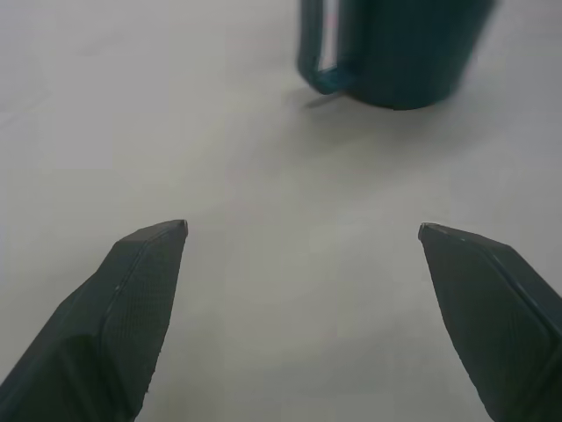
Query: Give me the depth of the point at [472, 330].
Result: 7.5 centimetres
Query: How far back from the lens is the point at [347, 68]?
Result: 17.8 centimetres
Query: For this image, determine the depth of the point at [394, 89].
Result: 17.5 centimetres
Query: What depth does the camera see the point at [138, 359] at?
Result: 6.8 centimetres
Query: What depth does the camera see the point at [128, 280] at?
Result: 6.5 centimetres
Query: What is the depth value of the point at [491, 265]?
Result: 7.0 centimetres
